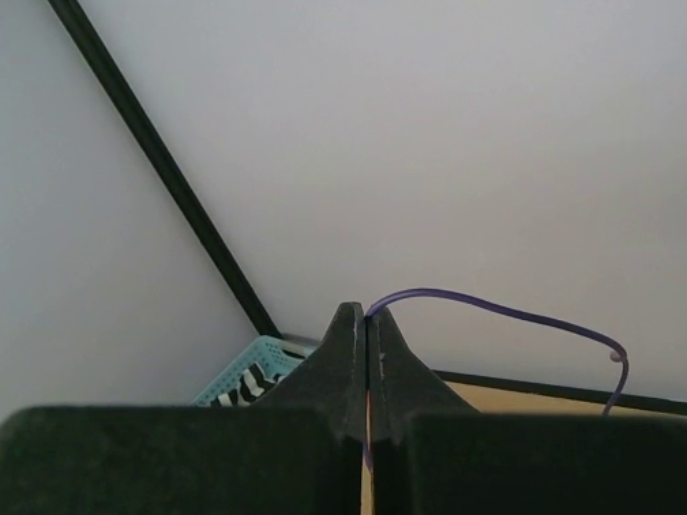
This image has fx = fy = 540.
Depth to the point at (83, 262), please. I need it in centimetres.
About 94.2 cm from the camera.
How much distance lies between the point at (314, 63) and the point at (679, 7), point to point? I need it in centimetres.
About 42.3 cm.
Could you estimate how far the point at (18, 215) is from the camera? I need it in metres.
0.864 m or so.
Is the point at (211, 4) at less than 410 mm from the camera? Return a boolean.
false
